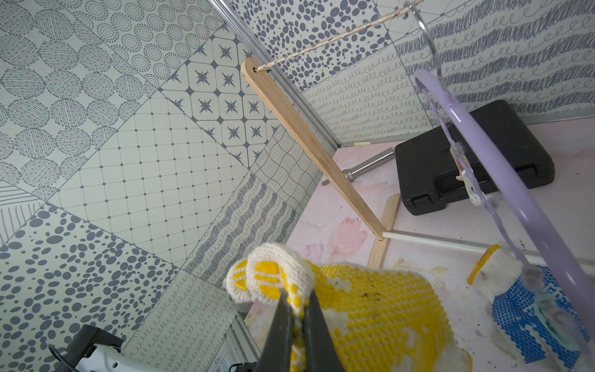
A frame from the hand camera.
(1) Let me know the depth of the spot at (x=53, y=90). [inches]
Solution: Roughly 18.4 in.
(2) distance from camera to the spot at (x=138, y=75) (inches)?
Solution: Approximately 21.7 in.
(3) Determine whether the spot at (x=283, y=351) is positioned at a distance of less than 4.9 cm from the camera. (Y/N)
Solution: N
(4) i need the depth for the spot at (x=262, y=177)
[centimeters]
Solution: 75.8 cm from the camera.
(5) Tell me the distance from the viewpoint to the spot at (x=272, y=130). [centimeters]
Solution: The depth is 77.5 cm.
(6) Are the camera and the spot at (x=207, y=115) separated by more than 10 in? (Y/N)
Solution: Y
